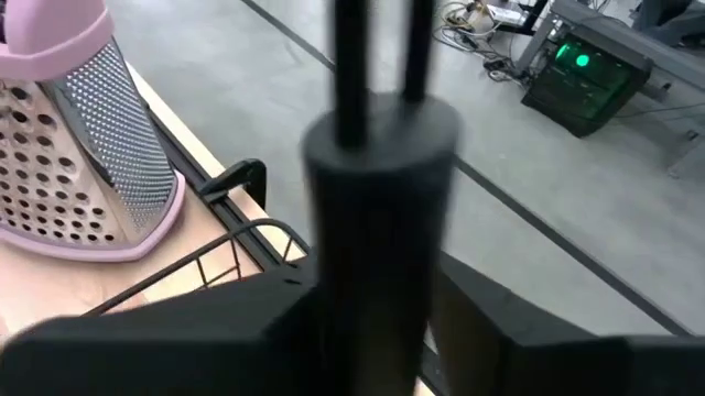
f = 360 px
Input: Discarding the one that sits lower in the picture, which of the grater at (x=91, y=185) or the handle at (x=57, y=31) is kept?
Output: the handle
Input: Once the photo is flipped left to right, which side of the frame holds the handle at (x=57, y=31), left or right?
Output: right
